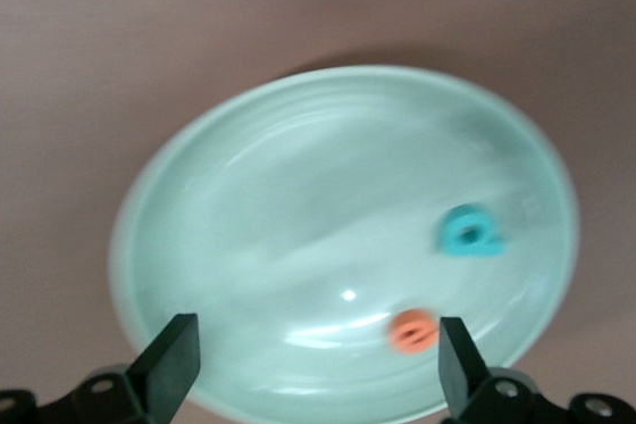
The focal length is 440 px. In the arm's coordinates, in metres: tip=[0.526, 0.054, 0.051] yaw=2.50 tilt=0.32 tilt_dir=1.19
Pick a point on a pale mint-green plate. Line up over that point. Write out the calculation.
Pale mint-green plate: pixel (284, 221)
Going straight down, the gripper lands at: (318, 252)
Offset right in the picture ≈ -0.015 m
Offset up in the picture ≈ 0.019 m
Picture right, in the arm's axes = (cos(yaw), sin(yaw)) = (cos(2.50), sin(2.50)) = (-0.801, 0.598)
Picture up, in the arm's axes = (-sin(yaw), cos(yaw)) = (-0.598, -0.801)
Move = offset right × picture right + offset up × picture up = -0.015 × (-0.801, 0.598) + 0.019 × (-0.598, -0.801) = (0.001, -0.024) m
Target = tip + move = (0.526, 0.054) + (0.001, -0.024) = (0.527, 0.030) m
Length of the move = √(0.001² + (-0.024)²) = 0.024 m
Lined up before the move (within 0.02 m)? 0.024 ≥ 0.02, so no
